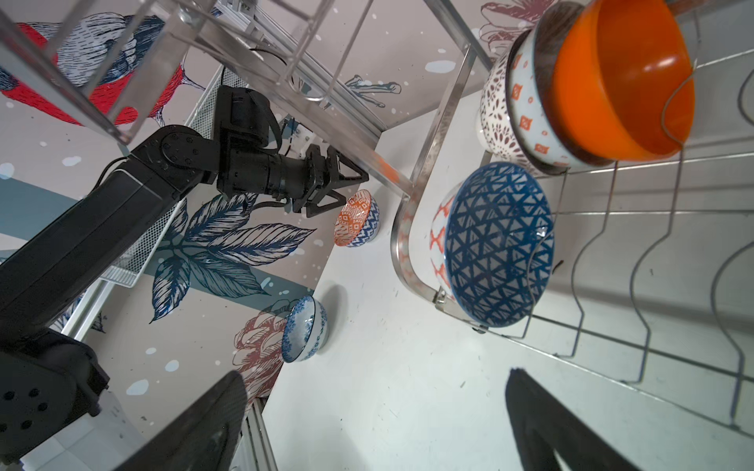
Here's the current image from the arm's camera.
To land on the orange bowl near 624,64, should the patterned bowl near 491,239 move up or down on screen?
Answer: up
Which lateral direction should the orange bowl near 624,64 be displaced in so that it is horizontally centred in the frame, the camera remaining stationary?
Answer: left
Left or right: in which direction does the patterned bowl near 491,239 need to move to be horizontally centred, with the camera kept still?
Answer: left
